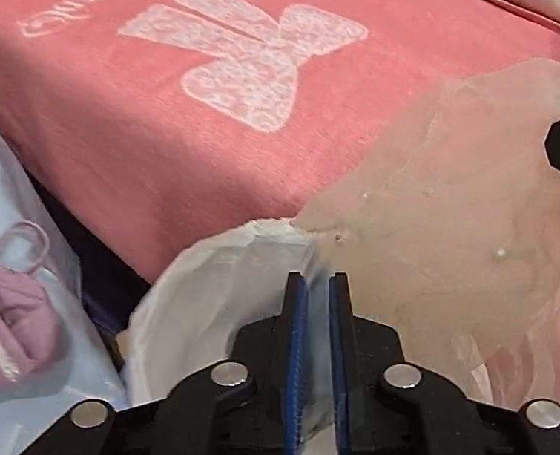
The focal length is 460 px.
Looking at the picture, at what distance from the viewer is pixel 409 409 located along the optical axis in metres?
0.073

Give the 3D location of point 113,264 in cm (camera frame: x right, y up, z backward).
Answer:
(-21.4, -5.1, -56.2)

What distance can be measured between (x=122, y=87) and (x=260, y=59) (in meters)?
0.149

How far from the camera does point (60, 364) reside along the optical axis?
0.269 m

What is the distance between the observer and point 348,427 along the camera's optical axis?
7.3 cm

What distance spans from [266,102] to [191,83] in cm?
7.2

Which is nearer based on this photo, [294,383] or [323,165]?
[294,383]

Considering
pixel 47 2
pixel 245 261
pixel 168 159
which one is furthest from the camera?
pixel 47 2

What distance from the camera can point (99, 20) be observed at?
0.433 metres

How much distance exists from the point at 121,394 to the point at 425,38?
1.830 feet

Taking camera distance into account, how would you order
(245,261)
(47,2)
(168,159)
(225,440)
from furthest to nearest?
(47,2) → (168,159) → (245,261) → (225,440)

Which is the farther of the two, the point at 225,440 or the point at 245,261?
the point at 245,261

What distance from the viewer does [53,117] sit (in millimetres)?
442

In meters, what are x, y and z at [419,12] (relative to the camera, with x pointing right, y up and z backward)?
(0.210, 0.324, -0.615)

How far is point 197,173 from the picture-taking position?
1.269 ft

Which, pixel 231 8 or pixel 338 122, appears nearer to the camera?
pixel 338 122

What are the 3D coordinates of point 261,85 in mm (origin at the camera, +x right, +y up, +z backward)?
(-19, 135, -422)

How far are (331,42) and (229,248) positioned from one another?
0.994 ft

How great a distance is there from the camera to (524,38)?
65.9 centimetres

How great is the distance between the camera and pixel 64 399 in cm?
25.5

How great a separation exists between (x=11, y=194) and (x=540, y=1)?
90.6cm

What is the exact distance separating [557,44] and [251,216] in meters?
0.690

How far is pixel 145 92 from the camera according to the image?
0.385 meters
